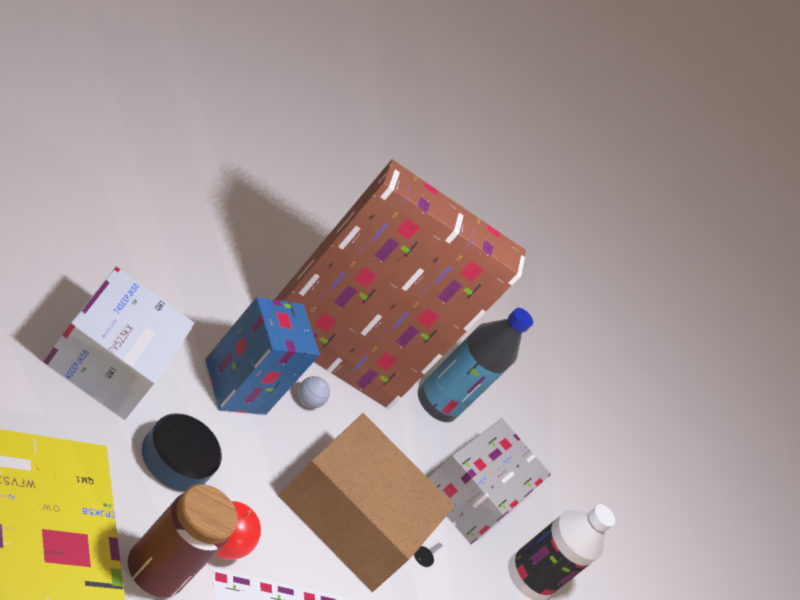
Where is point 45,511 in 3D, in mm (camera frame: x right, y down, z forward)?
(-356, 213, 1484)

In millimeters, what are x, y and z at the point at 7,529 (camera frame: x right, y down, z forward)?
(-384, 225, 1445)

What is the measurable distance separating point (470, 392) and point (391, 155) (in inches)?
20.27

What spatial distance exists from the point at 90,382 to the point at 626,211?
125.0cm

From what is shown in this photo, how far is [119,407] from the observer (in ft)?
5.342

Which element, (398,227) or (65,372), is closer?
(65,372)

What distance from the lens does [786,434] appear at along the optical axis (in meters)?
2.435

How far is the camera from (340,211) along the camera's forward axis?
2.112m

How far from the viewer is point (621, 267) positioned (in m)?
2.466

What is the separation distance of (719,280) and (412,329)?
3.257ft

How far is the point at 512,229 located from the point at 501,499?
64.8 cm

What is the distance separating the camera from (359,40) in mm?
2439

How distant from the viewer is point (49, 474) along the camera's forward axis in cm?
151.5

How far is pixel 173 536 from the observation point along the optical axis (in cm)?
145.2

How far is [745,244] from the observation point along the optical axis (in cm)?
278.3

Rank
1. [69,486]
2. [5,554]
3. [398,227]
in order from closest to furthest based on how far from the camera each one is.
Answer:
[5,554] → [69,486] → [398,227]

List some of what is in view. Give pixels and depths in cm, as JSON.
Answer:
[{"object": "key", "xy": [426, 555], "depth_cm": 177.2}, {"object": "box", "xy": [261, 356], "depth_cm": 167.1}]

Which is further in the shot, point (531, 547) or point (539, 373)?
point (539, 373)
